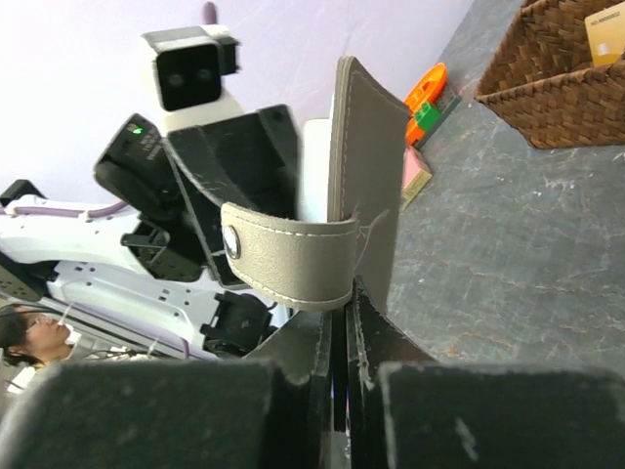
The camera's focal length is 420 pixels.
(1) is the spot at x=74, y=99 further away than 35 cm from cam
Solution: yes
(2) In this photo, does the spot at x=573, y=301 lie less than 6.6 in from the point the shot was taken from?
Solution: no
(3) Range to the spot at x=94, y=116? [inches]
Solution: around 30.0 in
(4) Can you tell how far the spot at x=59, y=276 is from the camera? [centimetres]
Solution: around 51.9 cm
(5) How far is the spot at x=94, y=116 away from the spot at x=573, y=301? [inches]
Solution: around 30.8 in
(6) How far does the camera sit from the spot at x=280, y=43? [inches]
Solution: around 30.4 in
